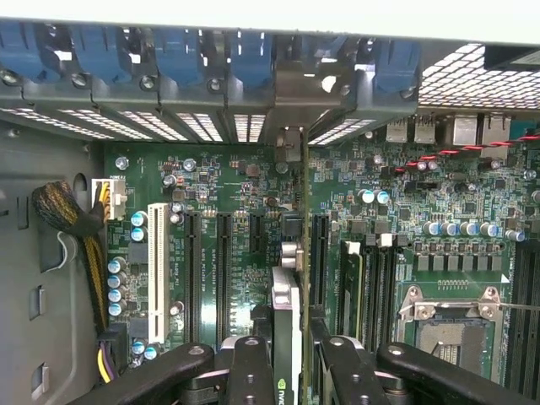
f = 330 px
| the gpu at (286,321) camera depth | 0.138 m. |
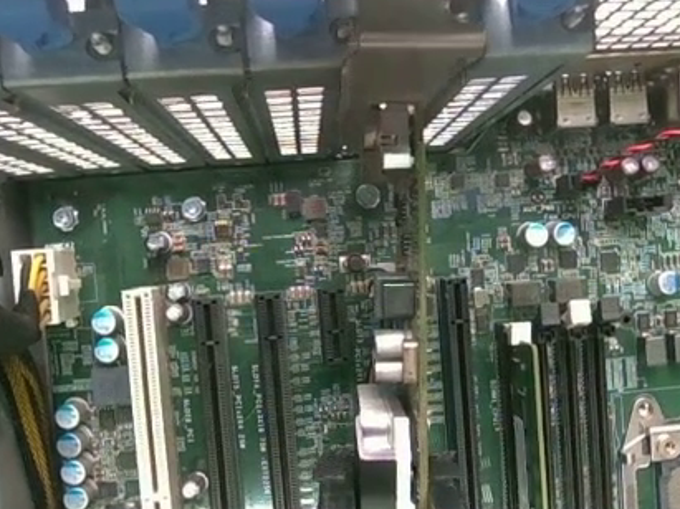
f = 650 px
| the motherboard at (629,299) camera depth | 0.228 m. |
